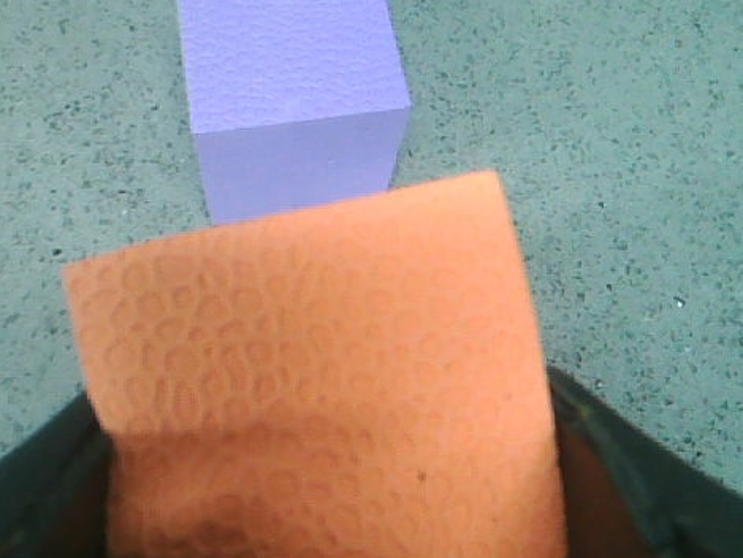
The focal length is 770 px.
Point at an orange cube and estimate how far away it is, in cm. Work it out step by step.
Pixel: (322, 422)
Edge pixels: (115, 465), (552, 407)
Span in the image = √((552 − 115)² + (465 − 407)²) = 441 px
Actual span ≈ 5.3 cm
Depth = focal length × actual span / span in the image = 770 × 5.3 / 441 = 9.3 cm
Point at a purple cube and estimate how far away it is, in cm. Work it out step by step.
Pixel: (287, 65)
Edge pixels: (188, 92), (401, 66)
Span in the image = √((401 − 188)² + (92 − 66)²) = 215 px
Actual span ≈ 5.9 cm
Depth = focal length × actual span / span in the image = 770 × 5.9 / 215 = 21.1 cm
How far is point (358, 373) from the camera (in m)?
0.095
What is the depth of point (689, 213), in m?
0.270
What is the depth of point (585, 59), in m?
0.294
